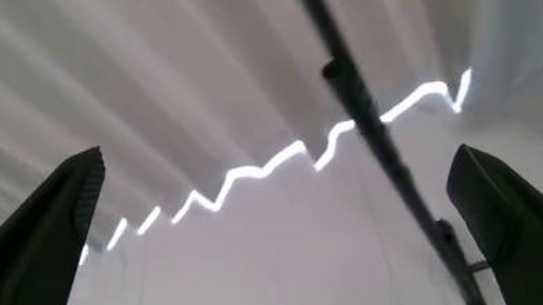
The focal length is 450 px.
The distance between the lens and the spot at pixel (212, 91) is 1.23 meters.
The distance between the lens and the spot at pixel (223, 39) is 1.10 meters.
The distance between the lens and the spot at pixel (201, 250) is 1.41 meters.
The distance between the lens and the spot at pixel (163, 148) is 1.33 meters.
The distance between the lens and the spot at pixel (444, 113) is 1.29 meters.
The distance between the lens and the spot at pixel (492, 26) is 1.24 meters.
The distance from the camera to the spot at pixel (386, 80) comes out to 1.31 meters.
